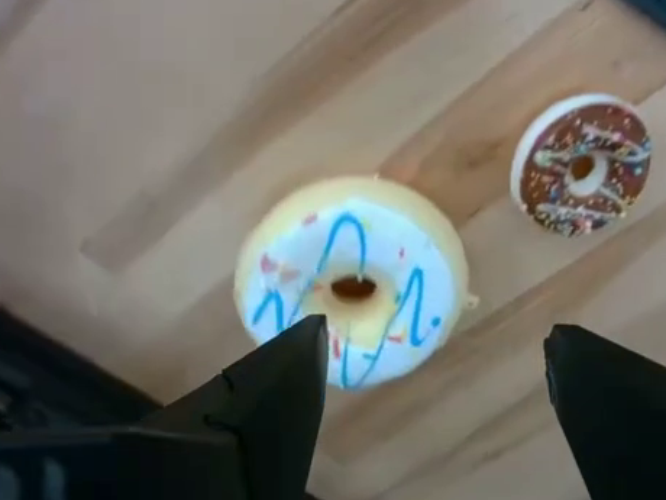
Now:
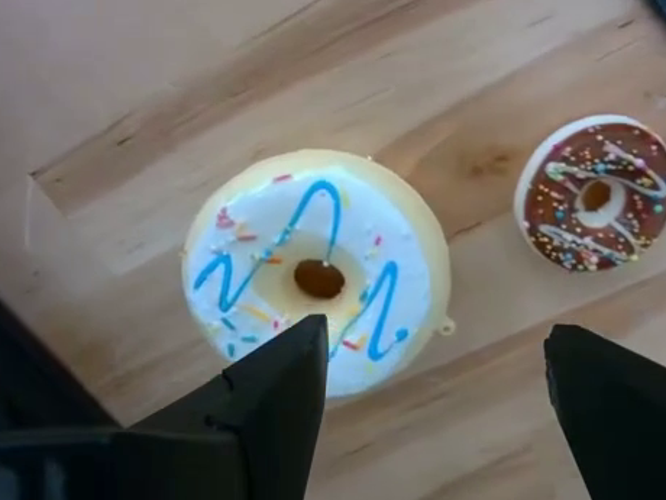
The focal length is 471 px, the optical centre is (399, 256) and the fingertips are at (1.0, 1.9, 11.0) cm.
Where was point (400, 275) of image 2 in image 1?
[426, 276]
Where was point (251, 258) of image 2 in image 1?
[297, 290]
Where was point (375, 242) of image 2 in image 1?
[400, 255]
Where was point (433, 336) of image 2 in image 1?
[462, 313]
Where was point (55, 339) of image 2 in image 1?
[136, 379]
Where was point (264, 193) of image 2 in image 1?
[296, 235]
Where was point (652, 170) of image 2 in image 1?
[628, 140]
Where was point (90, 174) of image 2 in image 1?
[131, 238]
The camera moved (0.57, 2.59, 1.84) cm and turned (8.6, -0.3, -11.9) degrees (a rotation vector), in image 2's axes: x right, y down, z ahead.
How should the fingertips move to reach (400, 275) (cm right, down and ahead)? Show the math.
In image 1: (426, 276)
Lens distortion: small
Corrected for the turn = (426, 276) rotated by (-8.6, 0.3, 11.9) degrees = (417, 353)
Disparity in y = 353 − 275 = 78 px
Pixels from centre = 353 − 256 = 97 px
Depth = (focal length × move down − pixels from centre × move ahead) ÷ disparity = (471 × 2.59 − 97 × 1.84) ÷ 78 = (1219.89 − 178.48) ÷ 78 = 1041.41 ÷ 78 = 13.4 cm
Right of the camera = (x − centre x) × depth ÷ focal length = (400 − 399) × 13.4 ÷ 471 = 0.0 cm
Down from the camera = (y − centre y) × depth ÷ focal length = (275 − 256) × 13.4 ÷ 471 = 0.5 cm
Offset = (right, down, depth) − fingertips = (0.0, 0.5, 13.4) − (1.0, 1.9, 11.0) = (-1.0, -1.4, 2.4) cm
Is that point where the fingertips would close? no
